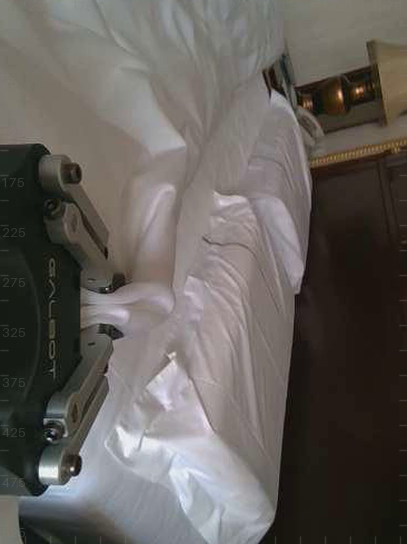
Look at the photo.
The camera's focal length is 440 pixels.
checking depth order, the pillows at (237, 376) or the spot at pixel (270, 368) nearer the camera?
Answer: the pillows at (237, 376)
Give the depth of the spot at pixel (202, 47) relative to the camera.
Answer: 72.6 cm
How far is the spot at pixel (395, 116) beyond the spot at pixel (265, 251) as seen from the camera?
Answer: 120.1 cm
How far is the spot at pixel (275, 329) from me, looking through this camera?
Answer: 102.2 cm
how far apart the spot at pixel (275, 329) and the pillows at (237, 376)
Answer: 28.7 cm
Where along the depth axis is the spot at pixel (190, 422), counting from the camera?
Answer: 63.9 cm
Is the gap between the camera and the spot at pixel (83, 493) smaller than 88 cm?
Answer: yes
